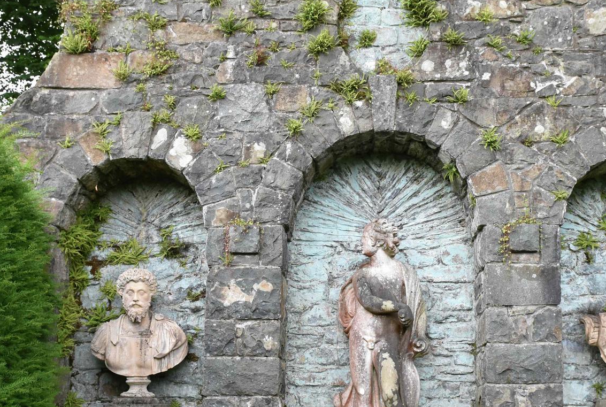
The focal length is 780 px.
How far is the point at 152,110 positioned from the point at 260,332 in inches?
71.9

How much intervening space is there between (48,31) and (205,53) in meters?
3.52

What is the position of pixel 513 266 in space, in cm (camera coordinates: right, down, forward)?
(148, 44, 543)

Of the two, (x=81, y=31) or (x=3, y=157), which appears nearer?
(x=3, y=157)

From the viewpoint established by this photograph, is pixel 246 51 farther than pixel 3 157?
Yes

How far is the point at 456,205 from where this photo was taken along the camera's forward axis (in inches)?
237

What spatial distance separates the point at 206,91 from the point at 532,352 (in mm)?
3000

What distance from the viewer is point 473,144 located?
5.65m

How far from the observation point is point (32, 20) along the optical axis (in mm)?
8682

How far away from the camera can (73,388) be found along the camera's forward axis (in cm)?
585

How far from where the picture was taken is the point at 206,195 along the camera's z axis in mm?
5706

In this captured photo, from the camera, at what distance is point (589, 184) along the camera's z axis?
19.5 feet

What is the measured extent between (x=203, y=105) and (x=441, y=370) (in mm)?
2654

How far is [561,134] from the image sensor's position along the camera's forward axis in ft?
18.4

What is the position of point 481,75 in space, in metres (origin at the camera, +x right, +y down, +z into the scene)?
(1.33, -0.95, 5.76)

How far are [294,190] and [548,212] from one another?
1.83 meters

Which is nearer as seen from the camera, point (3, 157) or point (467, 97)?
point (3, 157)

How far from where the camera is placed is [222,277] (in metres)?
5.54

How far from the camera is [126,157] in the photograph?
5.81 meters

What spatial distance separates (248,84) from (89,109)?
1.21 metres

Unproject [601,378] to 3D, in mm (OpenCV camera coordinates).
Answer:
(2202, 1292, 5656)
